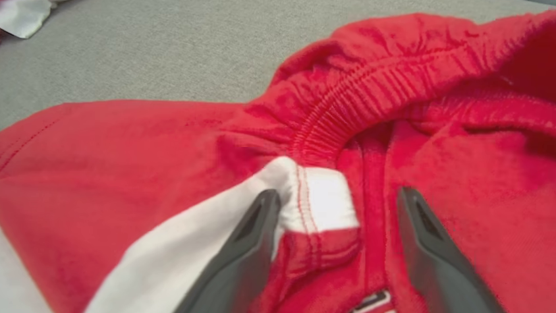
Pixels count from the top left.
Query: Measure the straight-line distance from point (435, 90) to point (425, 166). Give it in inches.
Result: Around 1.1 inches, point to point.
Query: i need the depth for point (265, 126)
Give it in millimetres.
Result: 124 millimetres.
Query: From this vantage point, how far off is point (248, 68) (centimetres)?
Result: I'd estimate 20.7 centimetres.
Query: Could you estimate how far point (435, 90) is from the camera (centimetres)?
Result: Its depth is about 11.2 centimetres.
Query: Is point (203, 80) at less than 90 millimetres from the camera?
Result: No
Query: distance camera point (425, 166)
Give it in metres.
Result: That's 0.111 metres.
